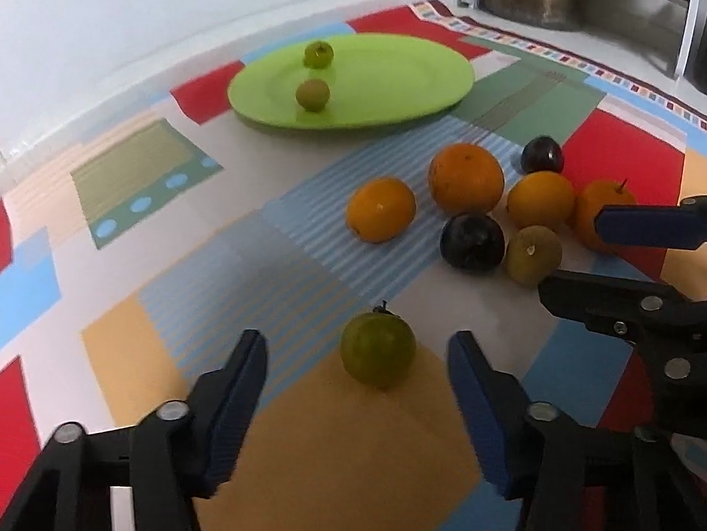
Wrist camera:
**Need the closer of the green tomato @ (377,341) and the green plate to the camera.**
green tomato

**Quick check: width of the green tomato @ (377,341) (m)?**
0.029

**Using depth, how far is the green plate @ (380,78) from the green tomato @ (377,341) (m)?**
0.276

